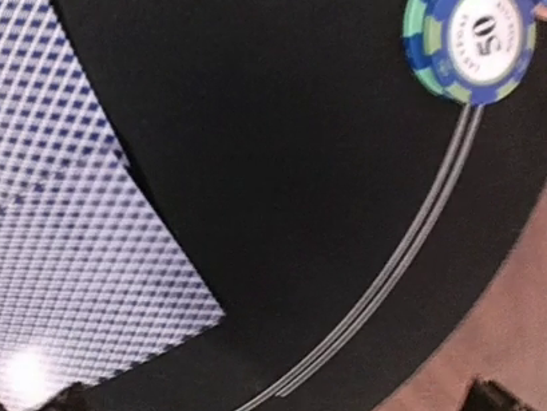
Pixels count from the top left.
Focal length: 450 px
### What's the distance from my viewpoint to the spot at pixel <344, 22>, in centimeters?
Looks like 10.5 cm.

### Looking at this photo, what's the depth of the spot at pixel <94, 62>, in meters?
0.094 m or so.

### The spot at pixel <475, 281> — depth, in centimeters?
About 15.9 cm from the camera.

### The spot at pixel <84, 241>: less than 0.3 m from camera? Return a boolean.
true

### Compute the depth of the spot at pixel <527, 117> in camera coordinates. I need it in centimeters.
Looks like 13.2 cm.

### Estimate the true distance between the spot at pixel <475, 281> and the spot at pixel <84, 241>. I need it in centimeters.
The distance is about 13.5 cm.

